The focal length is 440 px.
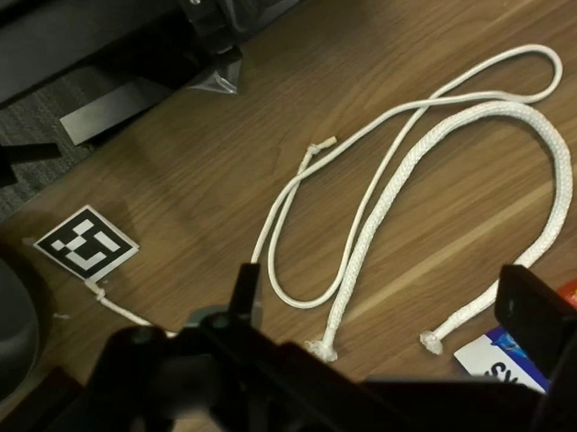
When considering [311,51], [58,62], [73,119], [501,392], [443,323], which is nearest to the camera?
[501,392]

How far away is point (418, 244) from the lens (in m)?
0.458

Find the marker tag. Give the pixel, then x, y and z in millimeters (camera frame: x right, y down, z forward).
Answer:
(86, 243), at (-202, 28, 447)

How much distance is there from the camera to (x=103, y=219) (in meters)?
0.441

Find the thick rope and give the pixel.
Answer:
(563,174)

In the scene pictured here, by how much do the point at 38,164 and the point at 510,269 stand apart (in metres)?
1.304

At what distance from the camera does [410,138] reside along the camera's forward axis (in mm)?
435

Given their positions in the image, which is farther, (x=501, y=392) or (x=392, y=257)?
(x=392, y=257)

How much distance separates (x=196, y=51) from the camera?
1.313 ft

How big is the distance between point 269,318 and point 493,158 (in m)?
0.284

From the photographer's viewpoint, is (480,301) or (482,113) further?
(480,301)

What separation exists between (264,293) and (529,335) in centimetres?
34.7

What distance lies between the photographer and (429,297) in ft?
1.544

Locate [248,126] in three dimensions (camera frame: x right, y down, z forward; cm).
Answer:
(-3.9, -8.7, 43.0)

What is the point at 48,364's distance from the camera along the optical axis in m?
0.480

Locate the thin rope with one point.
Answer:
[303,305]

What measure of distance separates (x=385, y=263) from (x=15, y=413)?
0.420 m

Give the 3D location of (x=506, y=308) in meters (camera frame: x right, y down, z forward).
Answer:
(0.076, 0.032, 0.151)

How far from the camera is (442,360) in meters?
0.486

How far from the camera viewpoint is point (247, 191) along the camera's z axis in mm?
443
